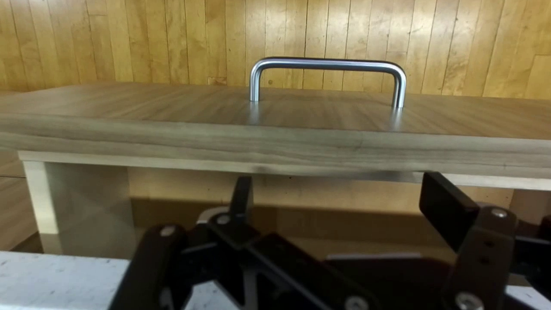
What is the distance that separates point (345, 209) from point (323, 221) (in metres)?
0.024

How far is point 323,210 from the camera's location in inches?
11.28

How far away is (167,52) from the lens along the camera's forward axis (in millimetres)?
934

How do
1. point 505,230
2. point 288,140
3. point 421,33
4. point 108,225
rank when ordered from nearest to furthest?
point 505,230, point 288,140, point 108,225, point 421,33

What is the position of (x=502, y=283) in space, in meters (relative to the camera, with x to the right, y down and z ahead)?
(0.052, 0.031, 0.073)

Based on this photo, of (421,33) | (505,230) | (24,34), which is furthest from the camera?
(24,34)

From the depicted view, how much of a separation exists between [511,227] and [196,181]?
0.238 metres

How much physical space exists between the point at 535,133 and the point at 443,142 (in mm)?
51

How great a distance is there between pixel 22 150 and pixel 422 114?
24.0 centimetres

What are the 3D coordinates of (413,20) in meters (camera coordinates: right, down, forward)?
(0.373, -0.363, 0.868)

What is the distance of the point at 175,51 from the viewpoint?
93.1 cm

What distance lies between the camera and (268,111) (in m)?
0.193

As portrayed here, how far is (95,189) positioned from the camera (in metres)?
0.242

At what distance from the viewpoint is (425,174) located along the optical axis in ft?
0.495

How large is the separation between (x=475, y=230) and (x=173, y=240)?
0.310ft

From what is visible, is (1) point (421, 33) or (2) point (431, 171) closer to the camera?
(2) point (431, 171)

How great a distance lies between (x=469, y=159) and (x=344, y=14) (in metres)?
0.823

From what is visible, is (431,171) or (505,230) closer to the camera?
(505,230)

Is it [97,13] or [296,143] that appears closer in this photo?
[296,143]

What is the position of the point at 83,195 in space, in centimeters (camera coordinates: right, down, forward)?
(-14.1, 3.2, 22.7)

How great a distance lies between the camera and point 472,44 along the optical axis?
87.5 cm

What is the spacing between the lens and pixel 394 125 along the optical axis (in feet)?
0.553

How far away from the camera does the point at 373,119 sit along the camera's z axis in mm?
179
